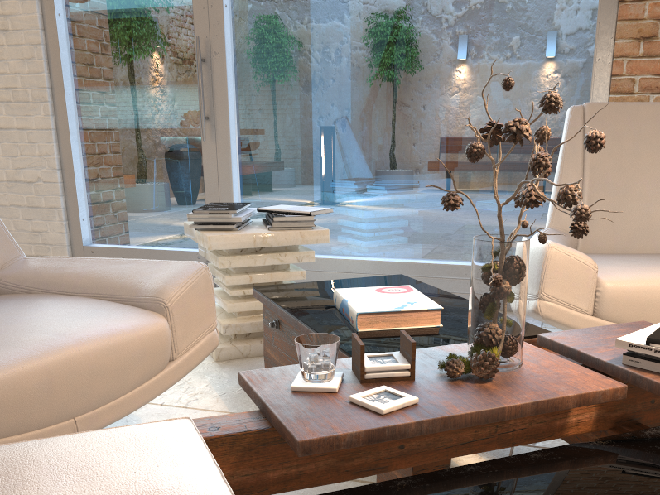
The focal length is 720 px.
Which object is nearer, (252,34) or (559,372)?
(559,372)

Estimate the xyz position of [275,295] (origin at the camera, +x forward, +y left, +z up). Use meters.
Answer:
(2.46, 0.18, -0.17)

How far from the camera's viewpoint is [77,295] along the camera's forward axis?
2076mm

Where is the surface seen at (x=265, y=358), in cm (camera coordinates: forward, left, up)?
(263, 24, -40)

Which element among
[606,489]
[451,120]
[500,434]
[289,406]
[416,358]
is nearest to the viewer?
[606,489]

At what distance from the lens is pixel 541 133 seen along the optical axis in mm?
1454

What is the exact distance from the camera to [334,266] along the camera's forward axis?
394cm

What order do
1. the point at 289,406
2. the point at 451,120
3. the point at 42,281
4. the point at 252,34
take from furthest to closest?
the point at 252,34 > the point at 451,120 > the point at 42,281 > the point at 289,406

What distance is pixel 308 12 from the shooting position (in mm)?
3856

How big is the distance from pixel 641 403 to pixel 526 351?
11.7 inches

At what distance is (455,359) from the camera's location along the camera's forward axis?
1.44 m

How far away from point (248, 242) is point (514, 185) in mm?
1480

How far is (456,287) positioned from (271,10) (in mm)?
1689

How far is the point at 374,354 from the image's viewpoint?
152 cm

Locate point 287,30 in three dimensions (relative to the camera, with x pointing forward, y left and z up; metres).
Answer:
(3.90, 0.21, 1.08)

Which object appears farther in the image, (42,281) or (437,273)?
(437,273)

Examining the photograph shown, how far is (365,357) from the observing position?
1.50 m

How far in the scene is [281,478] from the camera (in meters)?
1.32

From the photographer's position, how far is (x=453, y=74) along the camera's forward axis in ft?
12.0

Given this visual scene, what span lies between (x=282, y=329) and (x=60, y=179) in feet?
8.28

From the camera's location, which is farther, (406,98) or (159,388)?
(406,98)

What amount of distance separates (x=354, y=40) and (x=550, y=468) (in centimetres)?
296

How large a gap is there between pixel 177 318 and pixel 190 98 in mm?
2460
